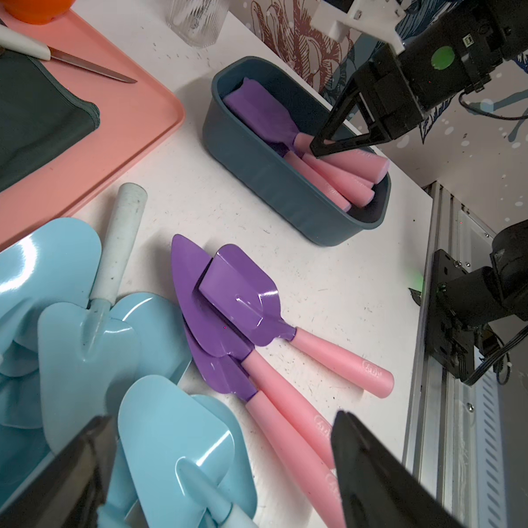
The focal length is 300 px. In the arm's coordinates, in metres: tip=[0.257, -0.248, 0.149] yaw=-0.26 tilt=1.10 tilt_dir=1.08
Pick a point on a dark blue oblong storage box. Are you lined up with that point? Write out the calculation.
Dark blue oblong storage box: at (263, 177)
Spot straight below the gripper: (151, 444)
Offset right in the image ≈ 0.092 m
Offset up in the image ≈ 0.245 m
Image right, in the arm's axes = (cos(yaw), sin(yaw)) = (cos(-0.26), sin(-0.26)) = (0.966, -0.257)
Image up, in the arm's axes = (-sin(yaw), cos(yaw)) = (0.257, 0.966)
Move = offset right · image right + offset up · image up = 0.092 · (0.966, -0.257) + 0.245 · (0.257, 0.966) = (0.152, 0.213) m
New position = tip + move = (0.257, -0.248) + (0.152, 0.213) = (0.409, -0.035) m
Length of the move = √(0.152² + 0.213²) = 0.262 m
Lined up (within 0.02 m)? 0.262 ≥ 0.02, so no
